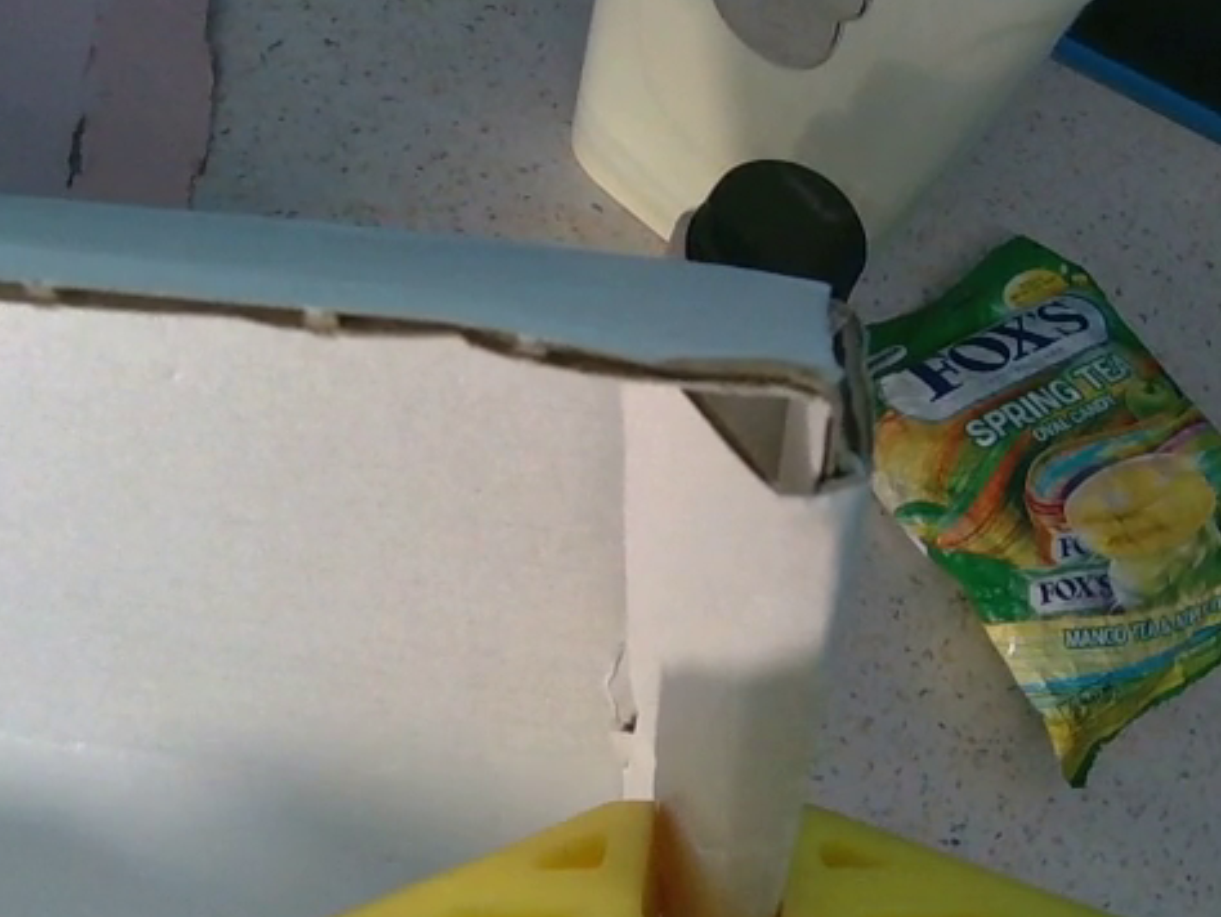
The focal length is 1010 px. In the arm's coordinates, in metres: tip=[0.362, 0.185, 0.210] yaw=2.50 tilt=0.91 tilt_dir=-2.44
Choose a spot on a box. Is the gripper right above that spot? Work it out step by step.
Box: at (292, 580)
Going straight down, the gripper lands at: (501, 908)
Gap right in the picture ~ -0.044 m
Gap up in the picture ~ 0.035 m
Picture right, in the arm's axes = (cos(yaw), sin(yaw)) = (cos(2.50), sin(2.50)) = (-0.801, 0.598)
Picture up, in the arm's axes = (-sin(yaw), cos(yaw)) = (-0.598, -0.801)
Move = gap right * picture right + gap up * picture up = -0.044 * (-0.801, 0.598) + 0.035 * (-0.598, -0.801) = (0.014, -0.054) m
New position = tip + move = (0.362, 0.185) + (0.014, -0.054) = (0.376, 0.131) m
Length of the move = sqrt(0.014**2 + (-0.054)**2) = 0.056 m
Lined up (within 0.02 m)? 0.056 >= 0.02, so no
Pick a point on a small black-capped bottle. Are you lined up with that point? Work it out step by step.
Small black-capped bottle: at (779, 220)
Going straight down, the gripper lands at: (501, 908)
Gap right in the picture ~ 0.045 m
Gap up in the picture ~ 0.150 m
Picture right, in the arm's axes = (cos(yaw), sin(yaw)) = (cos(2.50), sin(2.50)) = (-0.801, 0.598)
Picture up, in the arm's axes = (-sin(yaw), cos(yaw)) = (-0.598, -0.801)
Move = gap right * picture right + gap up * picture up = 0.045 * (-0.801, 0.598) + 0.150 * (-0.598, -0.801) = (-0.126, -0.093) m
New position = tip + move = (0.362, 0.185) + (-0.126, -0.093) = (0.236, 0.092) m
Length of the move = sqrt((-0.126)**2 + (-0.093)**2) = 0.157 m
Lined up (within 0.02 m)? 0.157 >= 0.02, so no
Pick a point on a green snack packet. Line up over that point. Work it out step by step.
Green snack packet: at (1116, 549)
Going straight down, the gripper lands at: (501, 908)
Gap right in the picture ~ 0.179 m
Gap up in the picture ~ 0.101 m
Picture right, in the arm's axes = (cos(yaw), sin(yaw)) = (cos(2.50), sin(2.50)) = (-0.801, 0.598)
Picture up, in the arm's axes = (-sin(yaw), cos(yaw)) = (-0.598, -0.801)
Move = gap right * picture right + gap up * picture up = 0.179 * (-0.801, 0.598) + 0.101 * (-0.598, -0.801) = (-0.204, 0.026) m
New position = tip + move = (0.362, 0.185) + (-0.204, 0.026) = (0.158, 0.211) m
Length of the move = sqrt((-0.204)**2 + 0.026**2) = 0.206 m
Lined up already (within 0.02 m)? 0.206 >= 0.02, so no
